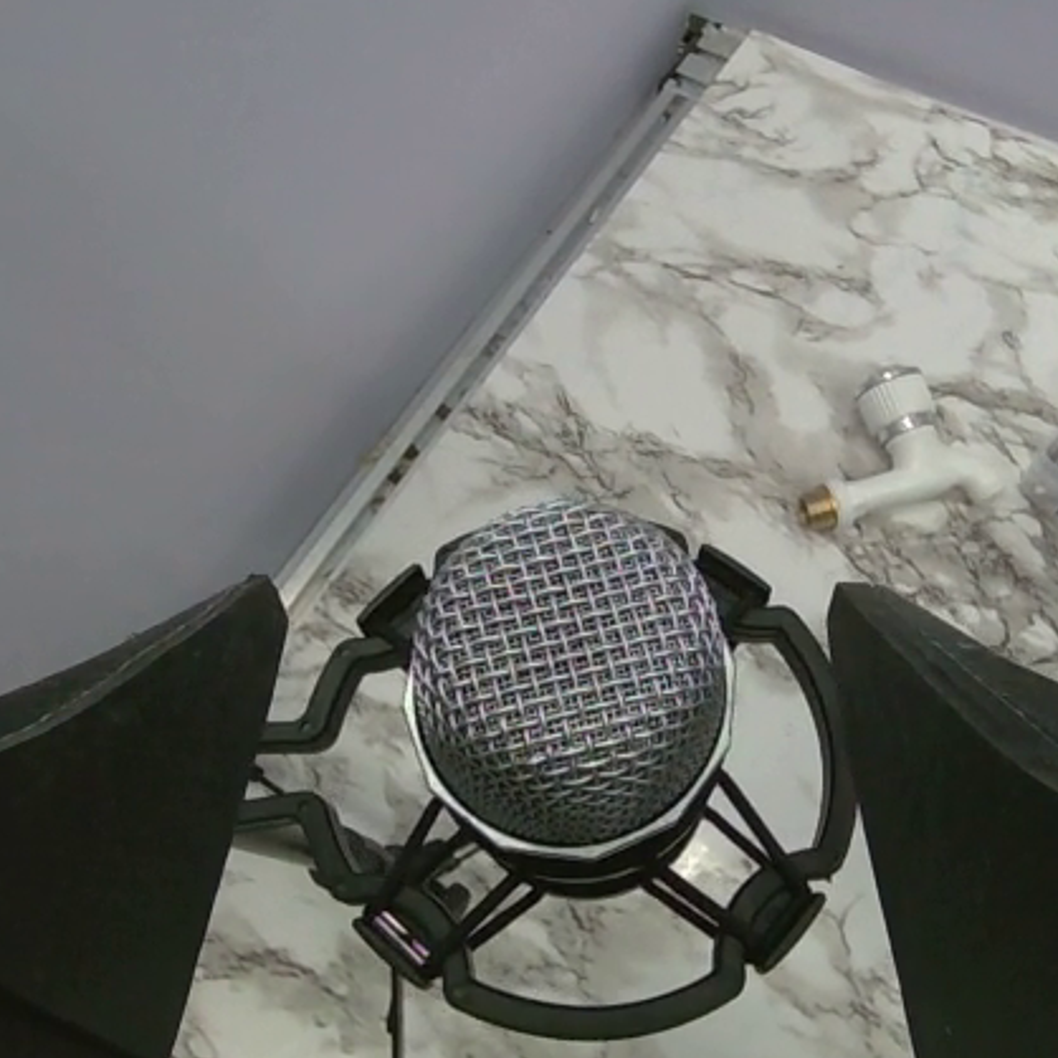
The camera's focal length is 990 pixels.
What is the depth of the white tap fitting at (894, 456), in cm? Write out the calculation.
True size: about 7.1 cm
Edge pixels: (878, 372), (904, 504)
Apparent size = sqrt((904 - 878)^2 + (504 - 372)^2) = 135 px
Depth = focal length * true size / apparent size = 990 * 7.1 / 135 = 52.1 cm
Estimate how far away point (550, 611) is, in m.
0.13
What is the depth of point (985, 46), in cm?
62.6
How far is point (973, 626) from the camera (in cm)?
50.5
